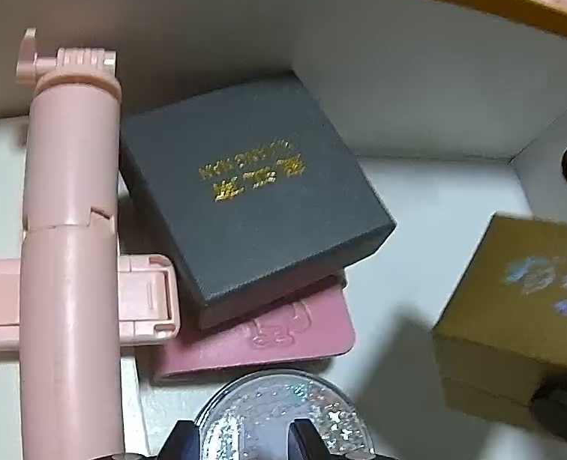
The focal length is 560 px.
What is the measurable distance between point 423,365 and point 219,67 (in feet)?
0.491

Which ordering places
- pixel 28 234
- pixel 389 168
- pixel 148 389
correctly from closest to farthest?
pixel 28 234 < pixel 148 389 < pixel 389 168

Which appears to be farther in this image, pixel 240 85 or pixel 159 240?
pixel 240 85

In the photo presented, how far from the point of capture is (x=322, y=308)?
20.9cm

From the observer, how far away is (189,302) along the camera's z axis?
0.171 metres

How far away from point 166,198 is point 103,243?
34 millimetres

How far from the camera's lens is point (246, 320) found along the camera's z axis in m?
0.196

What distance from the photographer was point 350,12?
0.608ft

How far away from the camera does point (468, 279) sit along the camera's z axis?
16.7cm

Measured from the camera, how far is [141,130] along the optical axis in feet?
0.594

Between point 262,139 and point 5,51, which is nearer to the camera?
point 5,51

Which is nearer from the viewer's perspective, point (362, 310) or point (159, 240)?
point (159, 240)

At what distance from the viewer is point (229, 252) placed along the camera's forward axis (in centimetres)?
17.0

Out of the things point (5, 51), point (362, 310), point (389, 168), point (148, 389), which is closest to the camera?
point (5, 51)

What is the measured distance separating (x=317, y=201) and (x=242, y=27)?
0.065 m

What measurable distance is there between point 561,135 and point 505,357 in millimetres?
177

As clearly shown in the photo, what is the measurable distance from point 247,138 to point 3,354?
4.22 inches

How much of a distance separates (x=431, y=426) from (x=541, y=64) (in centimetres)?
16.9

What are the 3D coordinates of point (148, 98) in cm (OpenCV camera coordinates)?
(-4.8, -4.9, 19.7)

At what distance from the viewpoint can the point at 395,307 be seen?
242 millimetres

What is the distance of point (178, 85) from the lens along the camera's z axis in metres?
0.198

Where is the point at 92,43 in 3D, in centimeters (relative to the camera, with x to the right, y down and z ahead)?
(-6.1, -6.3, 16.8)

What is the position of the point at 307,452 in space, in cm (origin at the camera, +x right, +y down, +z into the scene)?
(0.6, 4.7, 11.3)
